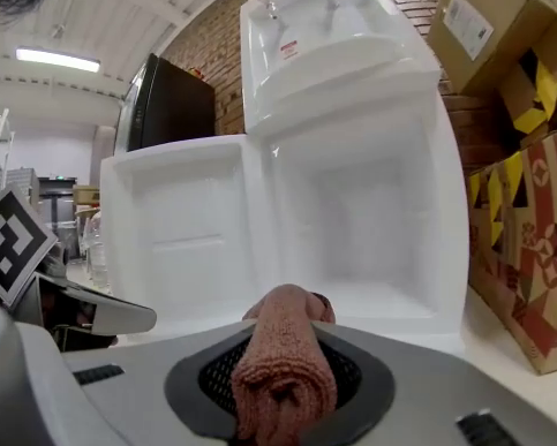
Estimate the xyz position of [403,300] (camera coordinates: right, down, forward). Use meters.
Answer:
(0.216, 0.134, 0.247)

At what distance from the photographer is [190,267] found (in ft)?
0.964

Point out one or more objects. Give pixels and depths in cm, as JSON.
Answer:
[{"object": "cabinet", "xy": [358, 220], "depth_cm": 37.5}]

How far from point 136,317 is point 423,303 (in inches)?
15.45

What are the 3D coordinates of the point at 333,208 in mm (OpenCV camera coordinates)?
(129, -35, 395)

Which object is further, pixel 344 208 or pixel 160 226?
pixel 344 208

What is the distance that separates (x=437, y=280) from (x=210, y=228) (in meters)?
0.381

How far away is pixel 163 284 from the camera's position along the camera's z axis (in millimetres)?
283

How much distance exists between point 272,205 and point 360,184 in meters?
0.216

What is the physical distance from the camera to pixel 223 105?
81.7 cm

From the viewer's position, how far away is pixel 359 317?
0.794 ft

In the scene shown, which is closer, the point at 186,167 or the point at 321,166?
the point at 186,167

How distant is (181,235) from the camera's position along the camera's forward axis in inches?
11.51

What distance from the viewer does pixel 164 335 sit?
0.271 m

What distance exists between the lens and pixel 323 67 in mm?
184

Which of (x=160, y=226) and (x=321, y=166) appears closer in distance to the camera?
(x=160, y=226)

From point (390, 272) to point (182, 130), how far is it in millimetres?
917

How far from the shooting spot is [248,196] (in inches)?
11.10
